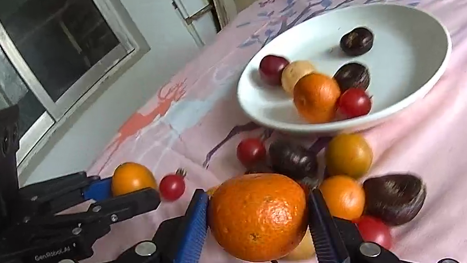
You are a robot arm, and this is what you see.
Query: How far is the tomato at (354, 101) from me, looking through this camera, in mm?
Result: Around 234 millimeters.
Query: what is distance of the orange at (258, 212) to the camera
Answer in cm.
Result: 10.2 centimeters.
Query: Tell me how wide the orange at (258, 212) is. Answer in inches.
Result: Best guess: 1.6 inches.
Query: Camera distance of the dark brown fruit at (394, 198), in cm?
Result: I'd say 16.3 centimeters.
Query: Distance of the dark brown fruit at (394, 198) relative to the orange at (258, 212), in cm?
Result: I'd say 10.8 centimeters.
